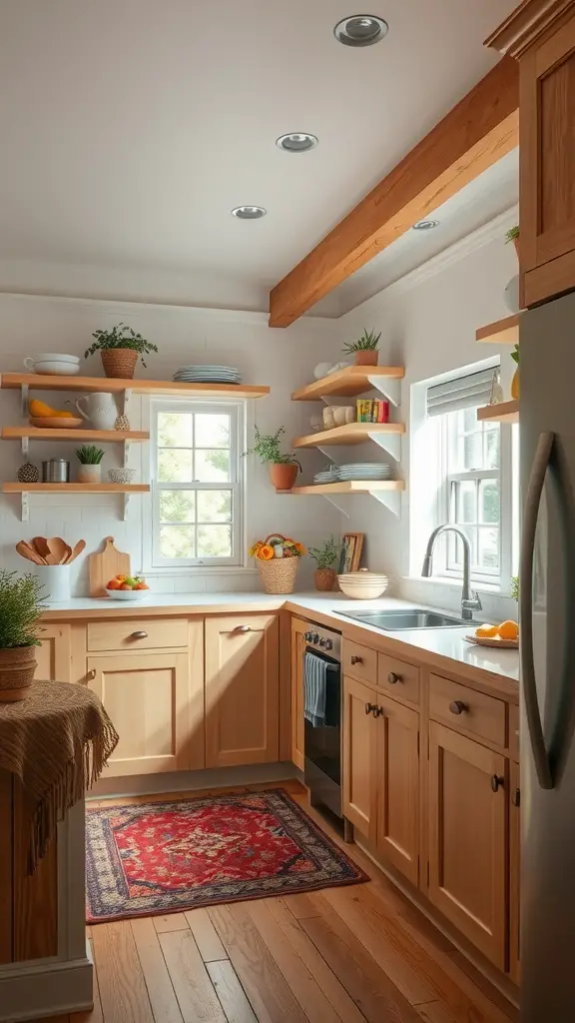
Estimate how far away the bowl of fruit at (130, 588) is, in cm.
425.0
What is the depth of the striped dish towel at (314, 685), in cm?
368.4
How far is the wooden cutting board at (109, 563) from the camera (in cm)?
452.3
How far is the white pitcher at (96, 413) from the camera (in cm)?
441.0
